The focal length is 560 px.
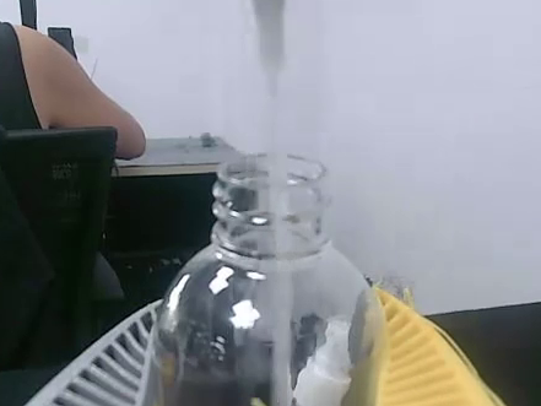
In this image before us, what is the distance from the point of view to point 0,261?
571 mm

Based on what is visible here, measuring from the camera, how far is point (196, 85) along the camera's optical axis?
1979 millimetres

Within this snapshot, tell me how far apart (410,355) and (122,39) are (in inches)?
78.05

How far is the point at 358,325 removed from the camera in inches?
3.82

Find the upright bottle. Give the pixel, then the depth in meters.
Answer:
(259, 335), 0.092 meters

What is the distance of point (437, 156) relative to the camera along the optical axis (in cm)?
118.9

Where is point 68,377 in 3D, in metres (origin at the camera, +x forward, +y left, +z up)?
(0.095, 0.035, -0.030)

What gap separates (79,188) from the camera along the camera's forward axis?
0.646 metres

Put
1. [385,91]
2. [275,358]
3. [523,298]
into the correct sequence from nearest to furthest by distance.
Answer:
[275,358]
[523,298]
[385,91]

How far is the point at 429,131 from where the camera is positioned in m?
1.209

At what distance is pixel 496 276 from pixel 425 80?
1.471ft

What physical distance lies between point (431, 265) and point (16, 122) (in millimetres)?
877

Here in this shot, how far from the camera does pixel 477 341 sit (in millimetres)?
513

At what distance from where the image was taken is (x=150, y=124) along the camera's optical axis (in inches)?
77.91

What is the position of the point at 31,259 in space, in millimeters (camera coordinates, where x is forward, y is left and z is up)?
(590, 253, -60)

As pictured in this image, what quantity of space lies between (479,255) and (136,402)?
1.082 meters

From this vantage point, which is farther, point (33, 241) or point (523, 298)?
point (523, 298)

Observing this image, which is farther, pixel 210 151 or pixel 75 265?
pixel 210 151
